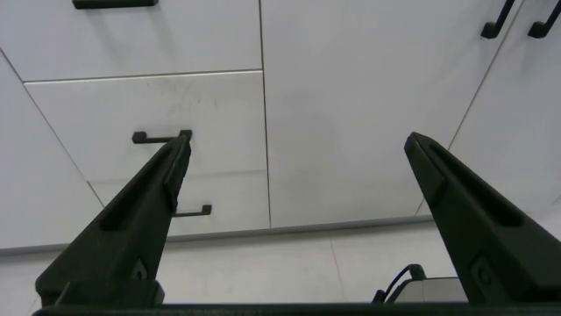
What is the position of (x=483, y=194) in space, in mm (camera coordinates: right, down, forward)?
(64, 10, 90)

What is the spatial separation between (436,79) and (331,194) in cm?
31.7

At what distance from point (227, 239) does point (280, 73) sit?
53.7cm

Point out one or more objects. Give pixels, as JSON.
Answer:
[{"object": "drawers", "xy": [149, 149]}]

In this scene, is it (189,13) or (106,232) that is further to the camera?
(189,13)

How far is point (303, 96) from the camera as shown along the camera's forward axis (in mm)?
501

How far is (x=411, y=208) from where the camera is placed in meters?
0.74

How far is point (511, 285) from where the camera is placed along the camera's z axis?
2.79 inches

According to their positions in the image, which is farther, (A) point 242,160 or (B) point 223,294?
(B) point 223,294

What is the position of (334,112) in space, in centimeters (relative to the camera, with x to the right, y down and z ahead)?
(10.1, -9.1, 52.8)

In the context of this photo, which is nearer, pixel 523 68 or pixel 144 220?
pixel 144 220

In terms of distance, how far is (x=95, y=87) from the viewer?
1.514 feet

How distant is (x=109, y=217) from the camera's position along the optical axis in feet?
0.27

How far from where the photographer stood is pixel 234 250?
2.655ft

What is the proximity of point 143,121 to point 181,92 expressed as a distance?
0.09 m

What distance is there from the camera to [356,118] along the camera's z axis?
0.54 m

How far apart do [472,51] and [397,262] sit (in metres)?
0.56

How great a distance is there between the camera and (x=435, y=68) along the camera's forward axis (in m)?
0.49
